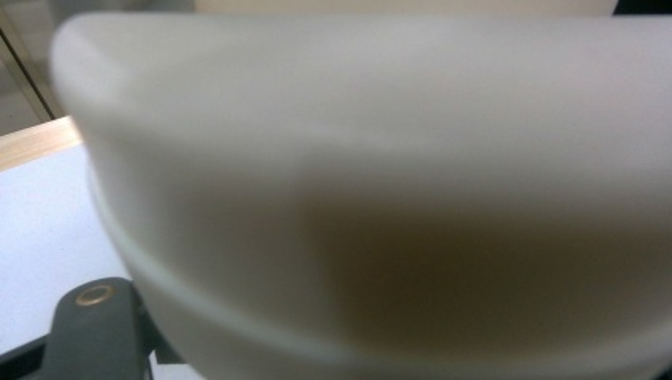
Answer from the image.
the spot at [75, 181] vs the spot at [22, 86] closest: the spot at [75, 181]
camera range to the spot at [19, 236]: 16.4 cm
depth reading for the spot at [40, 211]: 17.7 cm
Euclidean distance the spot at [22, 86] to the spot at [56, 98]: 8.7 cm
